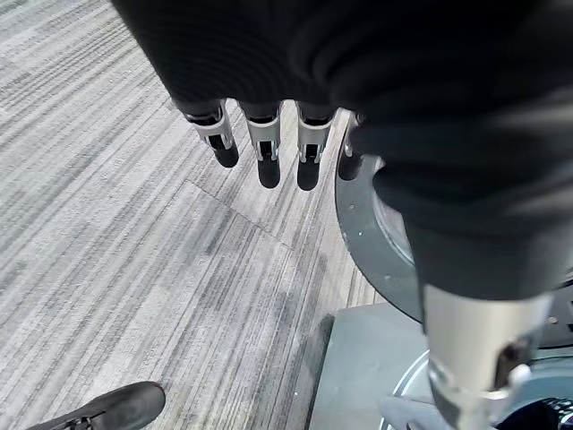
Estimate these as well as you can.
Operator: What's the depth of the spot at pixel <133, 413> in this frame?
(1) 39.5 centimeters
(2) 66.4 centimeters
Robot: 1
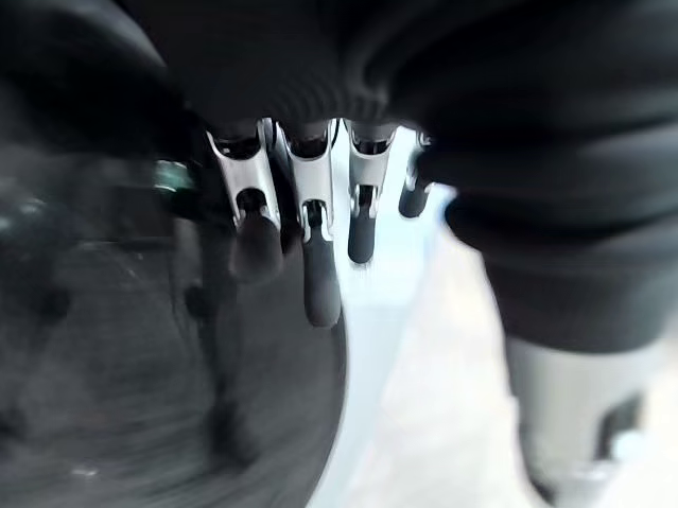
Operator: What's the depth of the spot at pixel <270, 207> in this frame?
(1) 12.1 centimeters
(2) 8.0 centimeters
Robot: 1
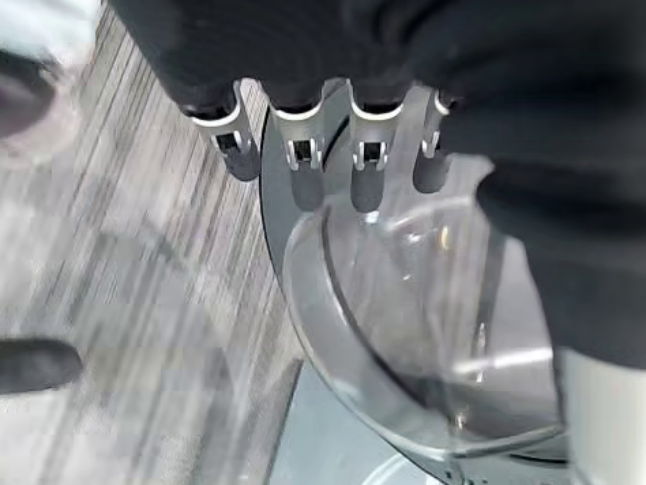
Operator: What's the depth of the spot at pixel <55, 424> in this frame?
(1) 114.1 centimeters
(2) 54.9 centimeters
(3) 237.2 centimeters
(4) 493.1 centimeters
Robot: 2
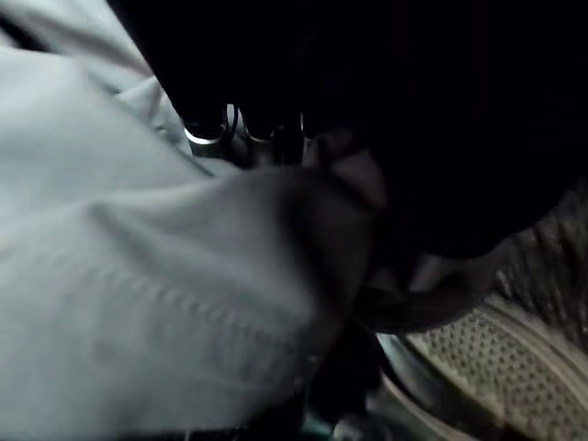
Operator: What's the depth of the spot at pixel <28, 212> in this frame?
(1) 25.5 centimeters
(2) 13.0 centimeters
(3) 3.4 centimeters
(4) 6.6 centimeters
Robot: 4
